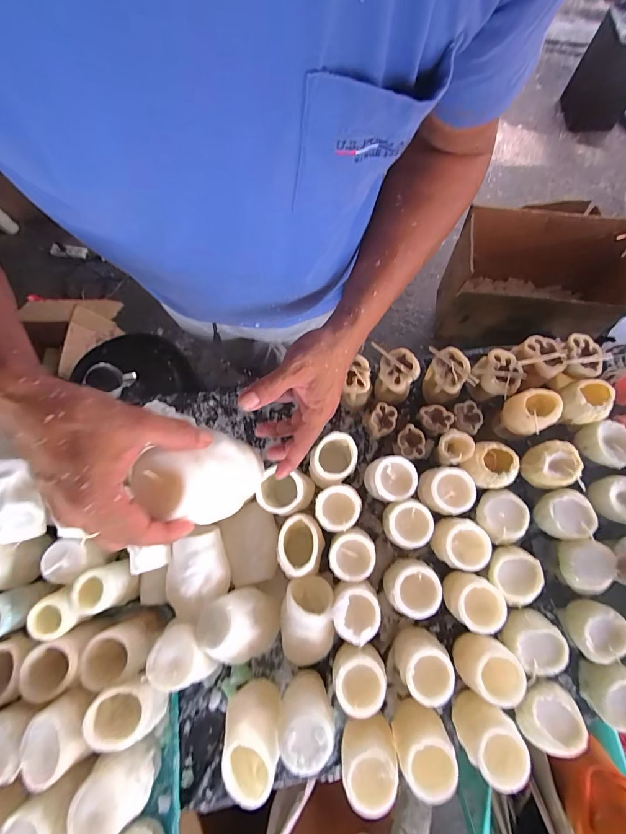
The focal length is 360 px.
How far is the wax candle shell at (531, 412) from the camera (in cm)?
55.3
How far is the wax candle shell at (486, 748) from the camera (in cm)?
44.8
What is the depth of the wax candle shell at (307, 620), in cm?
50.2
